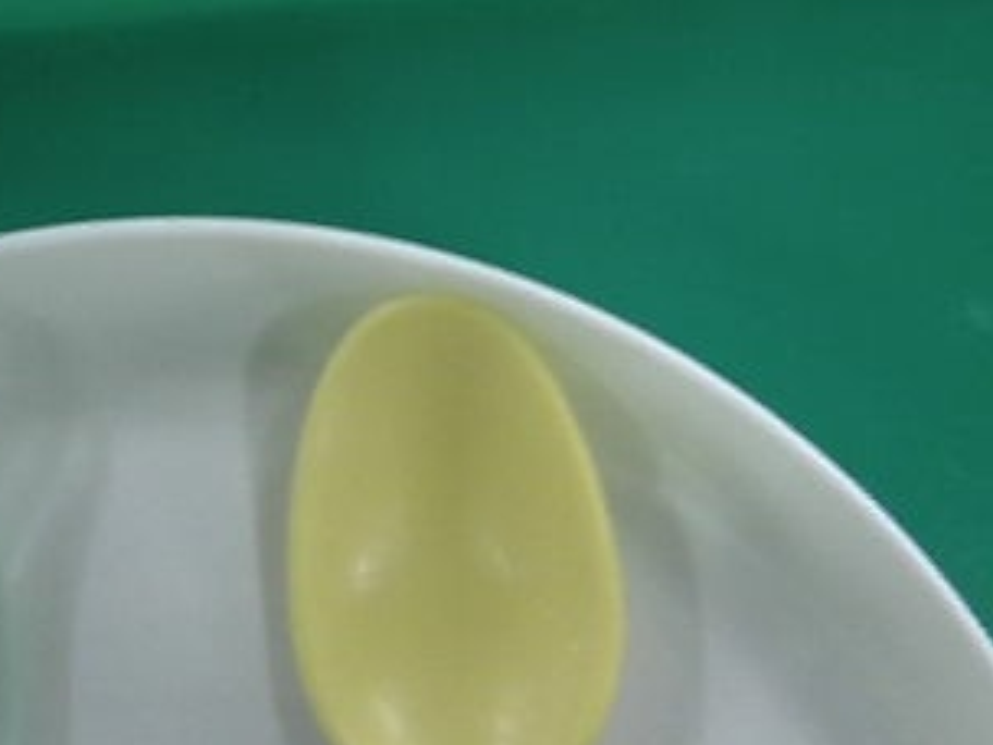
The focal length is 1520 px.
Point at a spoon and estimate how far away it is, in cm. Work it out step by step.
Location: (452, 544)
Opposite edges: (298, 655), (618, 655)
Span in the image = 618 - 298 = 320 px
Actual span ≈ 3.2 cm
Distance = focal length × actual span / span in the image = 1520 × 3.2 / 320 = 15.2 cm
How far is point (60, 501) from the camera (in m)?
0.157
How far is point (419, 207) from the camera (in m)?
0.171
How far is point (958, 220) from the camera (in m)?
0.175
